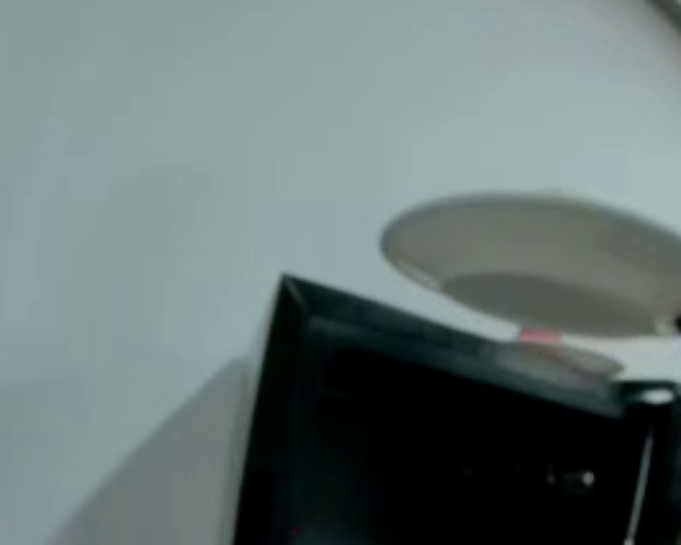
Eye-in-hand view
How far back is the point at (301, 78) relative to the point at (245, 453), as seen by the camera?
0.511 m
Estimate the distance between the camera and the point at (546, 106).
0.861 m
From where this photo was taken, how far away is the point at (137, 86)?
0.624 m
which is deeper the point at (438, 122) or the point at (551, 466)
the point at (438, 122)
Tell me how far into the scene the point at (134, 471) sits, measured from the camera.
0.476 m
